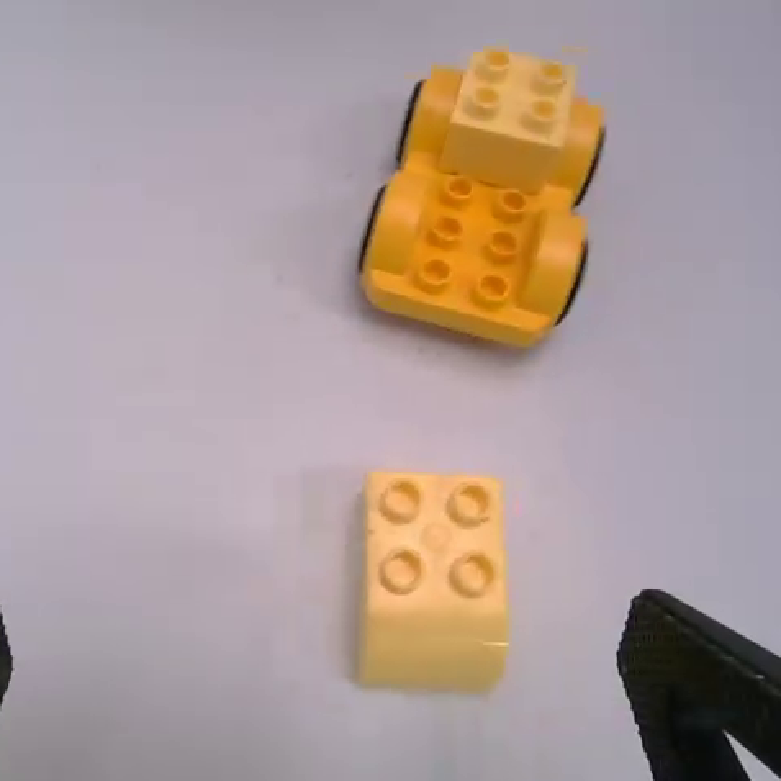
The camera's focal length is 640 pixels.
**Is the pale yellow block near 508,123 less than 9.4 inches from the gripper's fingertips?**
Yes.

